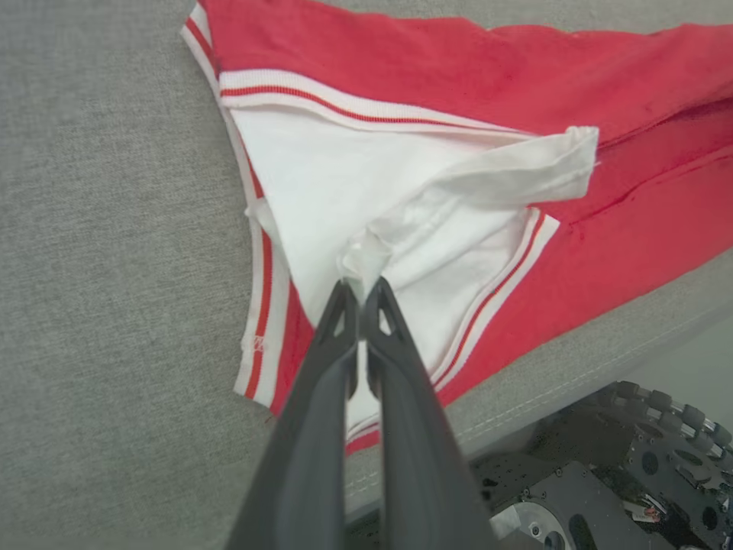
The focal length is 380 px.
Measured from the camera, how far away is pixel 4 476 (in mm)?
122

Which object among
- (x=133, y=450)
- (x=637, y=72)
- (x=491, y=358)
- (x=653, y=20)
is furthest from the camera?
(x=653, y=20)

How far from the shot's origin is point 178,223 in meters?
0.15

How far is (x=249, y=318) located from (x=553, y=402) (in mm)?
176

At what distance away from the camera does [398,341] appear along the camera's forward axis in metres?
0.08

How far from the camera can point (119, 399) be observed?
0.14 m

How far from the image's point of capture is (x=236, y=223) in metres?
0.15

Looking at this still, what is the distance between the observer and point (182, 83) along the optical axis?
156mm

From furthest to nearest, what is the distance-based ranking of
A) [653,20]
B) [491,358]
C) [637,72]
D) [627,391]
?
[627,391] → [653,20] → [637,72] → [491,358]

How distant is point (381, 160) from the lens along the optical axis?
15.8 cm

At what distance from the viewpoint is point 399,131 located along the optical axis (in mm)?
165

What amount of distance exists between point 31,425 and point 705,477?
0.62 meters

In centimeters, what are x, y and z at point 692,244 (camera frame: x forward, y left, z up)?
(23.6, -20.4, 1.9)

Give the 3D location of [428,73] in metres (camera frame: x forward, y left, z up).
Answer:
(0.175, -0.030, 0.097)

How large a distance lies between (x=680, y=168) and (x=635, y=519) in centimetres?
42.2

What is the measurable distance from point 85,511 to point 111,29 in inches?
7.79

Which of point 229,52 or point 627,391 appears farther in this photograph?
point 627,391

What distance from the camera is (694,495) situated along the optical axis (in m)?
0.42

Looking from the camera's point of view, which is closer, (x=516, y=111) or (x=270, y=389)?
(x=270, y=389)

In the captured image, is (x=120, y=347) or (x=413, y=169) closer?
(x=120, y=347)

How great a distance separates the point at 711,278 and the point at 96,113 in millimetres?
369

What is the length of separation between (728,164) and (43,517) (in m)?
0.42

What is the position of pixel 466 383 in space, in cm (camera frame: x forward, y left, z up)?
(17.7, -4.7, -5.0)
